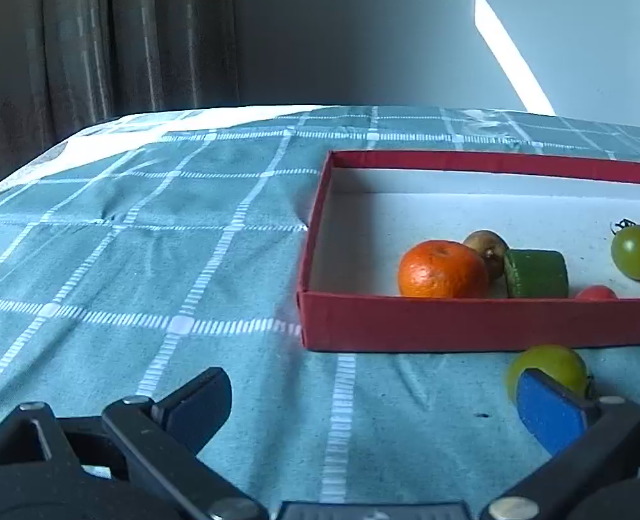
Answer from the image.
The point at (580, 47) is how far from the camera? A rough figure will do. Reply in plain English.
Its depth is about 922 mm.
Depth to the point at (362, 483), please. A rough figure will do. Reply in plain English.
Roughly 158 mm.
What distance separates the point at (40, 371) from the point at (362, 483)? A rough figure will do. Reply in plain English.
About 168 mm.
Give the depth of the point at (40, 371) relative to the camera. A rough figure will do. Reply in plain English.
It's roughly 209 mm from the lens.
Give me the range from the camera to the point at (169, 382). A rough figure will do. Reply in plain English.
It's about 206 mm away.
dist the point at (169, 382) to the point at (580, 47)? A rough figure will do. Reply in plain English.
My estimate is 1129 mm.
If I'm looking through this camera, how far away is the point at (574, 253)? A rough figure will do. Reply in plain English.
That's 282 mm.
